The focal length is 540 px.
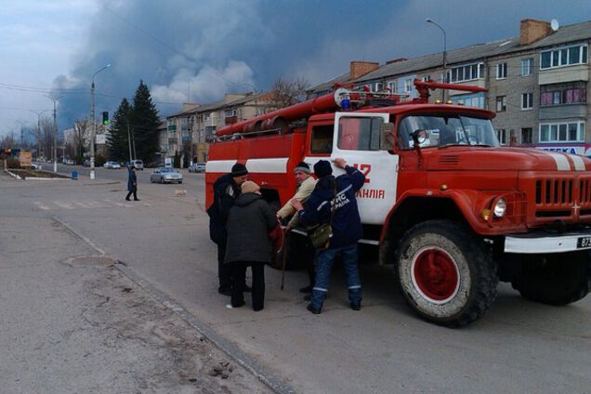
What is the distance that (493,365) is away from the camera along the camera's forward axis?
4879 millimetres

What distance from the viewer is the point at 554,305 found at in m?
6.90

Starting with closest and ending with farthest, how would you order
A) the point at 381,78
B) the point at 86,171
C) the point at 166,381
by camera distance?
the point at 166,381
the point at 381,78
the point at 86,171

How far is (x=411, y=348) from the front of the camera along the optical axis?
17.3 ft

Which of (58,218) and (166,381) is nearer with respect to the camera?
(166,381)

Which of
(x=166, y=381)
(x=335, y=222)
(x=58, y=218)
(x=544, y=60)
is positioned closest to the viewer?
(x=166, y=381)

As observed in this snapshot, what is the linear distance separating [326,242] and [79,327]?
2880mm

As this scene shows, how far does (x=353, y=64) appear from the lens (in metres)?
67.9

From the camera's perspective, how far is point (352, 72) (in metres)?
68.4

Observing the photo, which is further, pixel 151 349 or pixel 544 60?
pixel 544 60

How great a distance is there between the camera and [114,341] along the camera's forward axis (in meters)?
5.44

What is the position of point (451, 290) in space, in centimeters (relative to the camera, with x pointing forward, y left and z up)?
(579, -165, -99)

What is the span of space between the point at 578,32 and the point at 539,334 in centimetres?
4782

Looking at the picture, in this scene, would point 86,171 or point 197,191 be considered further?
point 86,171

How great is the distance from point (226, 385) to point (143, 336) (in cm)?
153

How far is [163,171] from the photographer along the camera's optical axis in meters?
44.5

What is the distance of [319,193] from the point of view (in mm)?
6414

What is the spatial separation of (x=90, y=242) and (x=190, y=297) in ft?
17.7

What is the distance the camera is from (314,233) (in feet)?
21.3

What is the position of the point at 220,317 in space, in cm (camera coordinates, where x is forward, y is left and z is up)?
(633, 87, -140)

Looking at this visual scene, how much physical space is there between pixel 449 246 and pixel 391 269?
3577mm

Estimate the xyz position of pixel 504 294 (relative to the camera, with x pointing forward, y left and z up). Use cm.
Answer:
(754, -288, -134)

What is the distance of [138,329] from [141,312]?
2.14 feet
